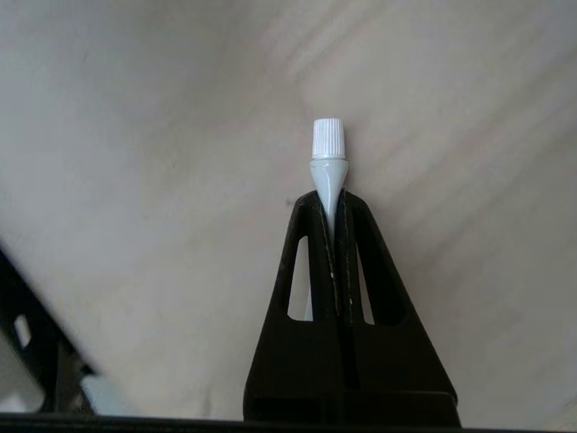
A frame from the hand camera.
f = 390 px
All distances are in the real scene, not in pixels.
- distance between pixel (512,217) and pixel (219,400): 0.113m
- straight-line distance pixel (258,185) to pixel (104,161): 0.052m
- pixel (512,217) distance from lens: 0.118m
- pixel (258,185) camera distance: 0.124m
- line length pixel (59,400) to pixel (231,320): 0.242m
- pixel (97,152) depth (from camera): 0.128m
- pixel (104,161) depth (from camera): 0.128m
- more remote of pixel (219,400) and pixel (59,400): pixel (59,400)
